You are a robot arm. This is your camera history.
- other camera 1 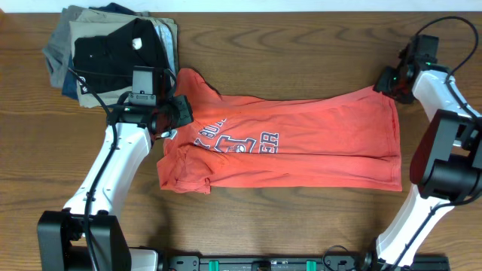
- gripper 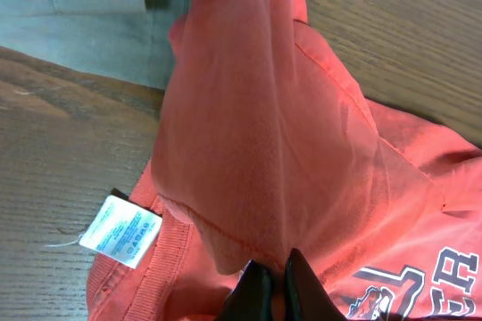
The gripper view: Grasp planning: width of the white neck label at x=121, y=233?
Around 36 mm
